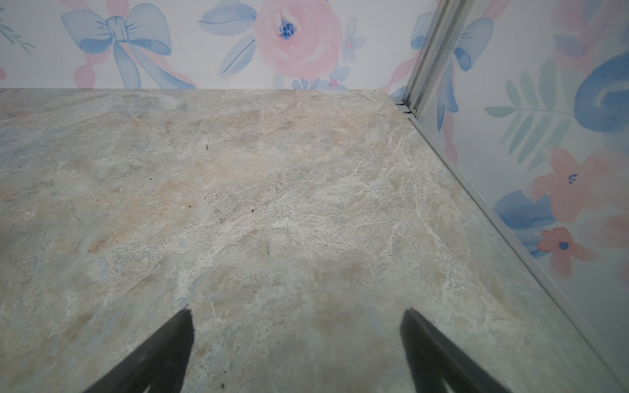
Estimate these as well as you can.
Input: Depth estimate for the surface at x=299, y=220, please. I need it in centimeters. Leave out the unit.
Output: 21.9
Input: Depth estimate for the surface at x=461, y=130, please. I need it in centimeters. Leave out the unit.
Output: 35.0
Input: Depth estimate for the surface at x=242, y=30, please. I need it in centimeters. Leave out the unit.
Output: 34.8
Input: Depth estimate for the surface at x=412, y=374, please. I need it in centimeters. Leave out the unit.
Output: 8.6
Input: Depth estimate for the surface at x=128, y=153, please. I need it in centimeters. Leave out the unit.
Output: 26.9
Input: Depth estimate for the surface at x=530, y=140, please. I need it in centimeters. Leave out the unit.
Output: 25.9
